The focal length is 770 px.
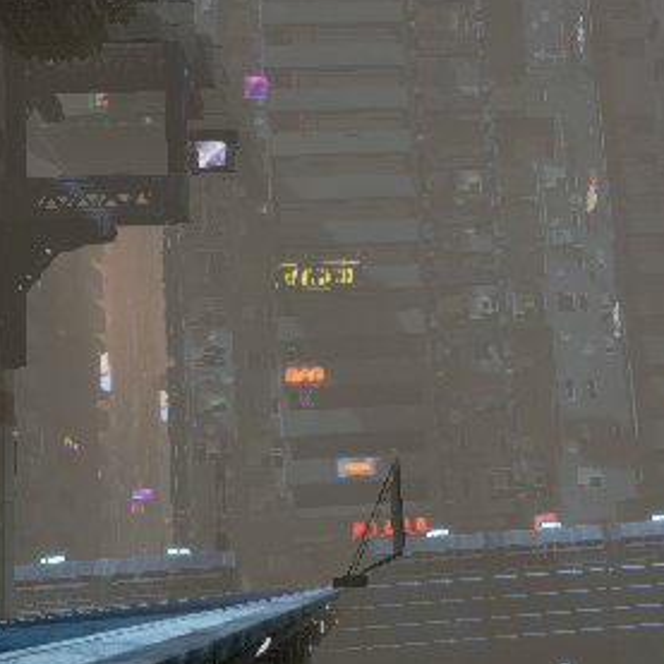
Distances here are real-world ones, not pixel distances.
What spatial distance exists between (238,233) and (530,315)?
20.2 meters

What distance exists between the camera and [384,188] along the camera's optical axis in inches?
2030

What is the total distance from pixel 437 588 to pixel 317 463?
45.0 feet

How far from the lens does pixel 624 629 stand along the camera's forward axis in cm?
3324

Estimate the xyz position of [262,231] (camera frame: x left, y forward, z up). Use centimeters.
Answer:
(424, 5425, 615)

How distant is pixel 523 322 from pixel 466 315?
3902mm

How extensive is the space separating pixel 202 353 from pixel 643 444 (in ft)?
97.9

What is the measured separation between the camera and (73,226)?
2793cm

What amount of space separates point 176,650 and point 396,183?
50.2 metres

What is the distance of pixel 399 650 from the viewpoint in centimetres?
3361

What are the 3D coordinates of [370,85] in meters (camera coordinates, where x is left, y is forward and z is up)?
(-2.93, 54.21, 15.46)

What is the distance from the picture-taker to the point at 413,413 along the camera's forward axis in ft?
154

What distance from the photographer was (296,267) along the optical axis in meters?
49.9

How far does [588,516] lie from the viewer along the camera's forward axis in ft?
155

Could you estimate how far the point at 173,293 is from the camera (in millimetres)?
53214

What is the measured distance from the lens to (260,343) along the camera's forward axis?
5191 cm

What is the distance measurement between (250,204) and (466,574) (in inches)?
1178

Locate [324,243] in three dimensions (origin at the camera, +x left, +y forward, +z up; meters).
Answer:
(0.15, 50.58, 5.12)

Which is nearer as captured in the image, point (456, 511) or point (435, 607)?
point (435, 607)

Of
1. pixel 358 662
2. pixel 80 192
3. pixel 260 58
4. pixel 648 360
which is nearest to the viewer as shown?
pixel 80 192

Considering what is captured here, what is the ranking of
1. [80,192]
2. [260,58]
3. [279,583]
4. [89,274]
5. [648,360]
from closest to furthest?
1. [80,192]
2. [279,583]
3. [648,360]
4. [260,58]
5. [89,274]

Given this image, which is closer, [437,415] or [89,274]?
[437,415]
